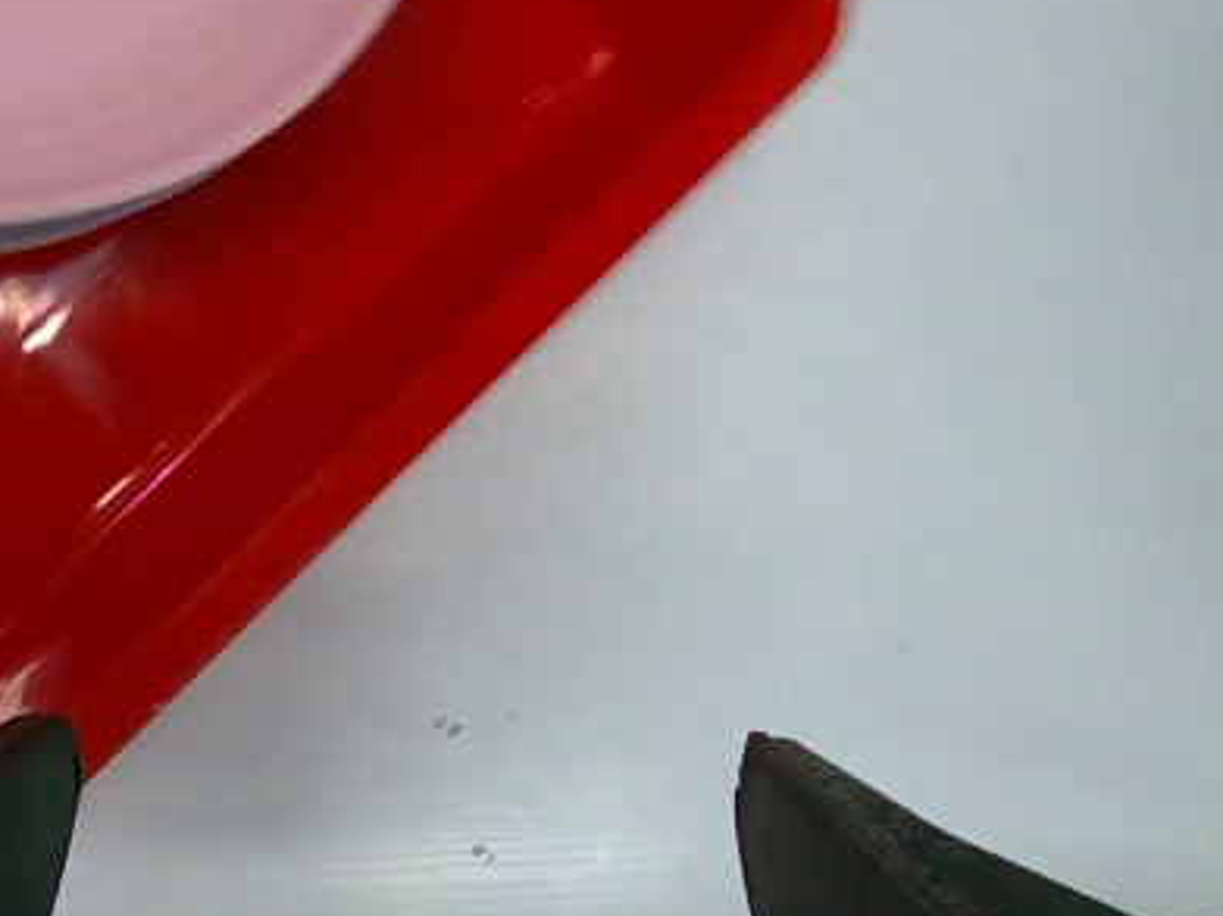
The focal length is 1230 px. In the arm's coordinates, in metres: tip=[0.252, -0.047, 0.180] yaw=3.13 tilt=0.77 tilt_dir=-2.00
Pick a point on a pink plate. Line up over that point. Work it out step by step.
Pink plate: pixel (104, 1)
Where the gripper would land: (227, 608)
Error right in the image ≈ -0.017 m
Error up in the image ≈ 0.113 m
Image right, in the arm's axes = (cos(yaw), sin(yaw)) = (cos(3.13), sin(3.13)) = (-1.000, 0.012)
Image up, in the arm's axes = (-sin(yaw), cos(yaw)) = (-0.012, -1.000)
Move = error right × image right + error up × image up = -0.017 × (-1.000, 0.012) + 0.113 × (-0.012, -1.000) = (0.016, -0.113) m
Target = tip + move = (0.252, -0.047) + (0.016, -0.113) = (0.268, -0.160) m
Length of the move = √(0.016² + (-0.113)²) = 0.114 m
Lined up already (within 0.02 m)? 0.114 ≥ 0.02, so no
